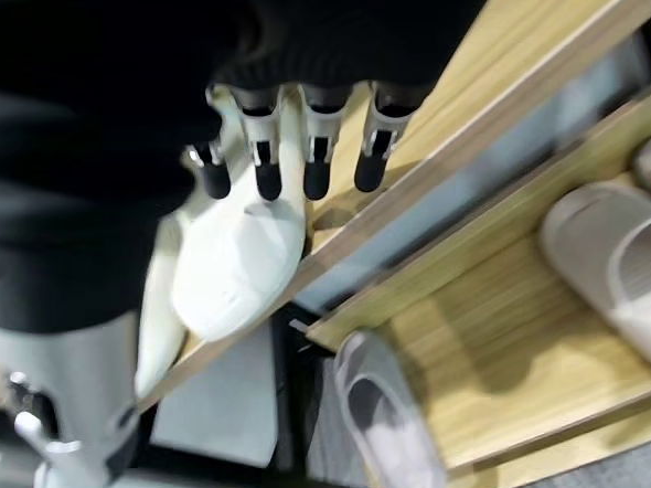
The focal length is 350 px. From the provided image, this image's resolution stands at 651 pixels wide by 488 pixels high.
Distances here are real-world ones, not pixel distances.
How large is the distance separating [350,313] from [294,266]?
1.212 feet

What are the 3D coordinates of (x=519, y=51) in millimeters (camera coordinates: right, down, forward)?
(67, -67, 131)

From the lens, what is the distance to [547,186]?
0.390m

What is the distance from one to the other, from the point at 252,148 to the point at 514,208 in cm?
36.4

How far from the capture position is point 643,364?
0.325 meters

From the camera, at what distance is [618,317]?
0.314 metres

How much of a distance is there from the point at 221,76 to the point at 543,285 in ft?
1.425

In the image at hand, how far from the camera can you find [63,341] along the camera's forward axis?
0.189 ft

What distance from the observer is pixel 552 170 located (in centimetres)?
37.8

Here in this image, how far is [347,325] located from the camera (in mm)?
527

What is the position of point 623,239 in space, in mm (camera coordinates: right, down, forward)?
(238, -4, 299)

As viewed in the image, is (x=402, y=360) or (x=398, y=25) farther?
(x=402, y=360)

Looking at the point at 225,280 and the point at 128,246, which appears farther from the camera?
the point at 225,280

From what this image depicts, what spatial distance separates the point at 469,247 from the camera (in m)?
0.441

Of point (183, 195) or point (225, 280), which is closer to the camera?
point (183, 195)

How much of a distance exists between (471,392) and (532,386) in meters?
0.063

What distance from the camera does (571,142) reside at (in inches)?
14.63
